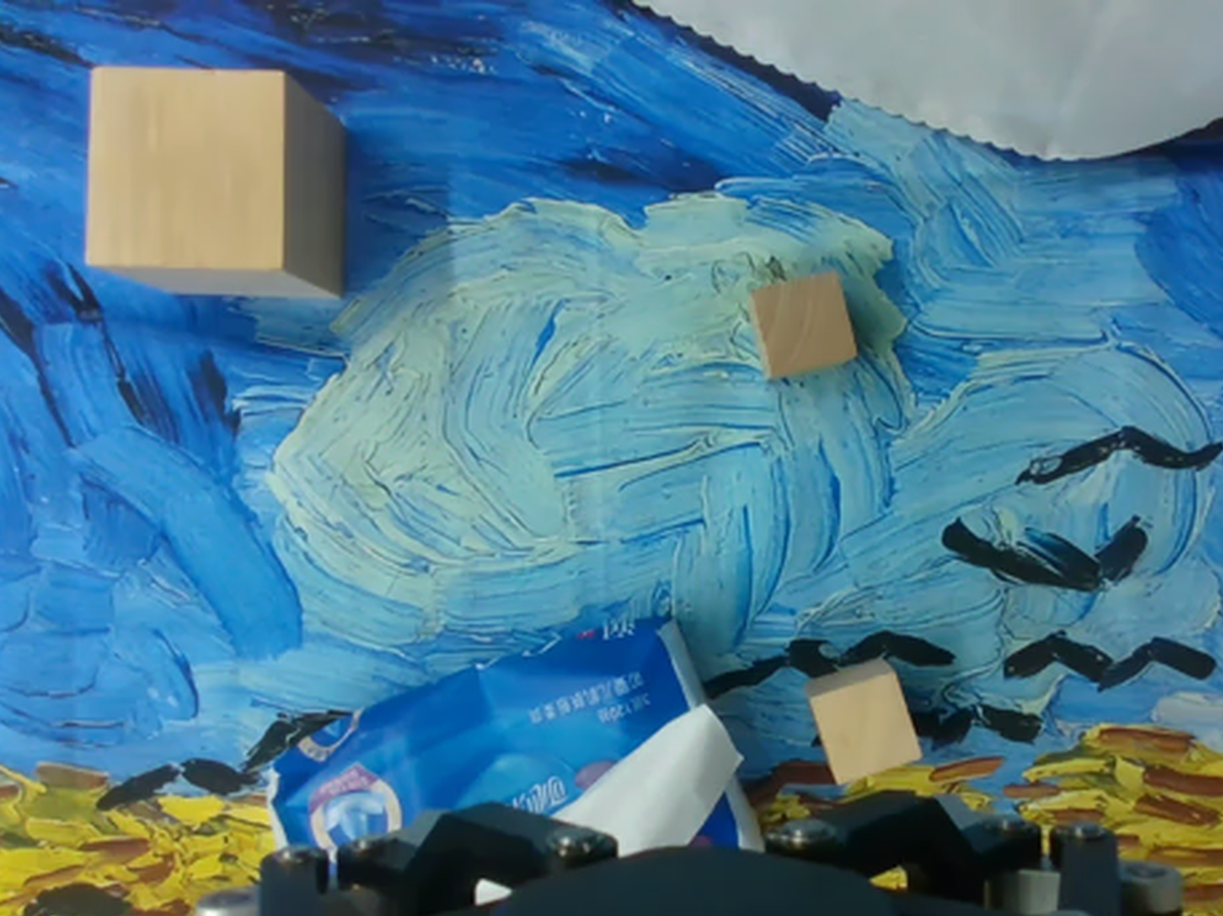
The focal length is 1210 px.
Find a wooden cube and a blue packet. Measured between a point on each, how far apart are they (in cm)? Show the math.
Wooden cube: at (218, 145), depth ~ 36.4 cm
Blue packet: at (504, 735), depth ~ 38.5 cm
Offset across the image ~ 19.9 cm
Depth offset = 38.5 - 36.4 = 2.1 cm
Distance = sqrt(offset across the image**2 + depth offset**2) = sqrt(19.9**2 + 2.1**2) = 20.0 cm
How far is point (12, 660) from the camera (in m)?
0.418
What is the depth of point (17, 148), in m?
0.417
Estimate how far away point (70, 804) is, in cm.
41.8
